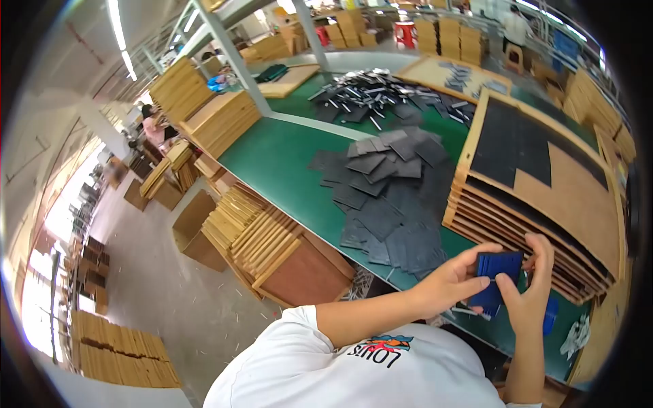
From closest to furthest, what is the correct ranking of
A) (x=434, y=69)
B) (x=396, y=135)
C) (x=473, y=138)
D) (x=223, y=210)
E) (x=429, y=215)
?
(x=473, y=138) → (x=429, y=215) → (x=396, y=135) → (x=434, y=69) → (x=223, y=210)

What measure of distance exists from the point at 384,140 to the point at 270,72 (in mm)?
1038

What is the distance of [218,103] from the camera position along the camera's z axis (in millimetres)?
811

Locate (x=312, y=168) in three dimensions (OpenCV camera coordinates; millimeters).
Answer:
(-30, -120, 597)

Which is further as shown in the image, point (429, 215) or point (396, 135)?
point (396, 135)

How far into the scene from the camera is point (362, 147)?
544mm

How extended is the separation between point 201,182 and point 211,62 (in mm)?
1389

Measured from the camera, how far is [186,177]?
1.974 metres

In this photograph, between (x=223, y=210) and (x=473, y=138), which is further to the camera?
(x=223, y=210)

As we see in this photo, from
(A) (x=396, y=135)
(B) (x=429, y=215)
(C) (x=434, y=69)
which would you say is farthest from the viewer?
(C) (x=434, y=69)

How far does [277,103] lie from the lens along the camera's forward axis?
34.71 inches

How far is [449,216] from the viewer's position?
0.356 meters

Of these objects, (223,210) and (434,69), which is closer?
(434,69)

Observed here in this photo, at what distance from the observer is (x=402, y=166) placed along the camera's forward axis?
1.549 feet

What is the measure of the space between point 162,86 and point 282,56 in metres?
1.904

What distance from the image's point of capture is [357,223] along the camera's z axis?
1.498 feet

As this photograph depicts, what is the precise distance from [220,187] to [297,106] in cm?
100.9

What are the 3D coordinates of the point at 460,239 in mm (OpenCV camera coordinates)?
(284, 62, 361)

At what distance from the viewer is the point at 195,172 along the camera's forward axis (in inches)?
81.08

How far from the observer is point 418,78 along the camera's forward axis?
657mm

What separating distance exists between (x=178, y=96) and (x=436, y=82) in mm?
1243

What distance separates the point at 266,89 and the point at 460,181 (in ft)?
3.701

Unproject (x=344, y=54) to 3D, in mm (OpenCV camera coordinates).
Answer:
(135, -976, 1049)
